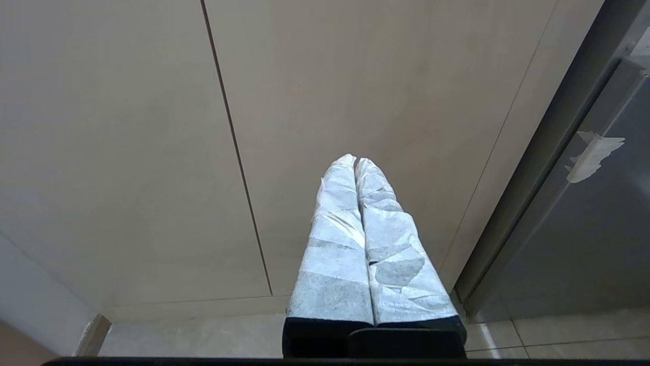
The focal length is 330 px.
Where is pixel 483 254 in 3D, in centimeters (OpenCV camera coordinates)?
(34.2, 14.7, 71.2)

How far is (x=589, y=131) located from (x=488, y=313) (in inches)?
21.49

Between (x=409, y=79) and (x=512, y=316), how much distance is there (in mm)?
742

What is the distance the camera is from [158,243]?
62.6 cm

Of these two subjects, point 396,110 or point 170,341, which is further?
point 170,341

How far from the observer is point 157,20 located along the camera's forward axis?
34.8cm

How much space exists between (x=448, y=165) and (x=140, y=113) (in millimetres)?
456

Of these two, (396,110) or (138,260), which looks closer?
(396,110)

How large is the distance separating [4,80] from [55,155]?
115 millimetres

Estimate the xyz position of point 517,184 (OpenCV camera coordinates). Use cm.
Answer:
(33.9, -0.5, 57.9)

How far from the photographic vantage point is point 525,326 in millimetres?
868

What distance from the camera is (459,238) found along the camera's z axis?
2.258 ft

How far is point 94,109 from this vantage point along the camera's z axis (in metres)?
0.42

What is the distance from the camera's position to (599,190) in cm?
49.3

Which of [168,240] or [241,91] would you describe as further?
[168,240]

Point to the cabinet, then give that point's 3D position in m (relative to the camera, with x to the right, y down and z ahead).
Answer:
[126,126], at (-0.267, -0.081, 0.439)

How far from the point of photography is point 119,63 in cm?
37.9

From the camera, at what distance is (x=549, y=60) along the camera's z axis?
1.362 ft
